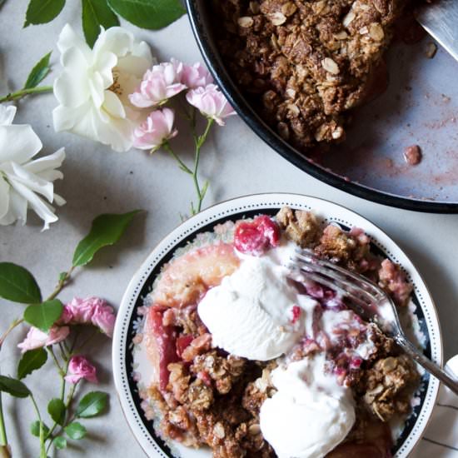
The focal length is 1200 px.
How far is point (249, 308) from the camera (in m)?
0.71
